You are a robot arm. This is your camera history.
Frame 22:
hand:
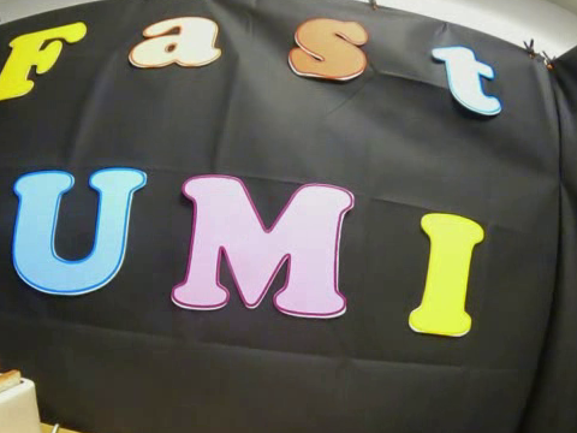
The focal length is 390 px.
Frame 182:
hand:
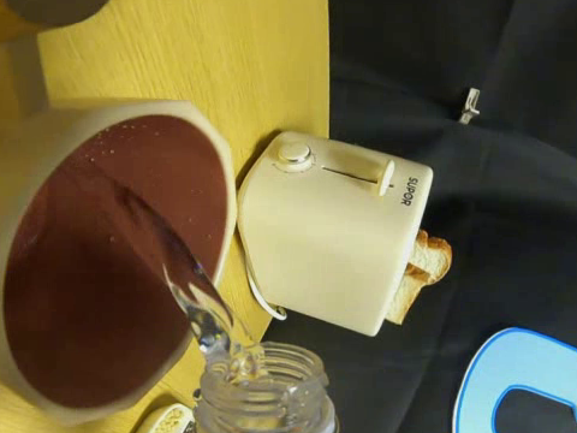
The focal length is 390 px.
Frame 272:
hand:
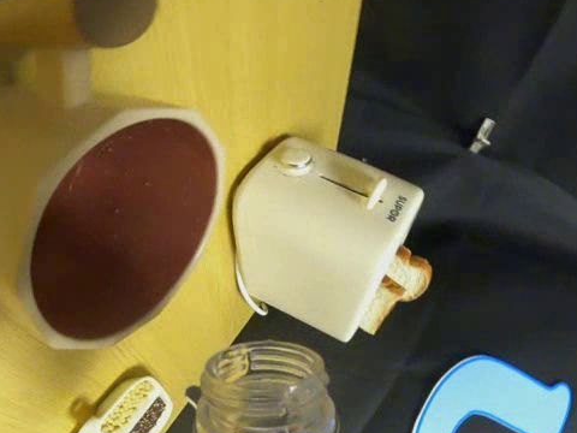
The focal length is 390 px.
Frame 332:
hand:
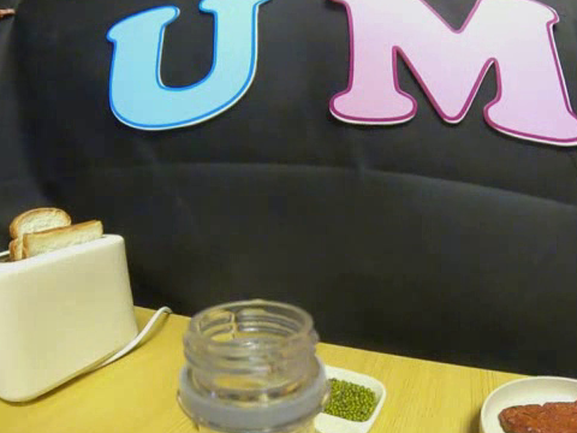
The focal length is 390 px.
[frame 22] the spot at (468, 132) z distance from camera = 88 centimeters
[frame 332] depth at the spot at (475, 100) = 46 centimeters
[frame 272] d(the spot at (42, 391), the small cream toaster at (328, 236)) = 28 centimeters
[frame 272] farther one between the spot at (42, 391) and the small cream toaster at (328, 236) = the small cream toaster at (328, 236)
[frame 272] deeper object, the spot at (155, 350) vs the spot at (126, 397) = the spot at (155, 350)
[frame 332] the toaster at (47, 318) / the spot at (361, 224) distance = 40 centimeters
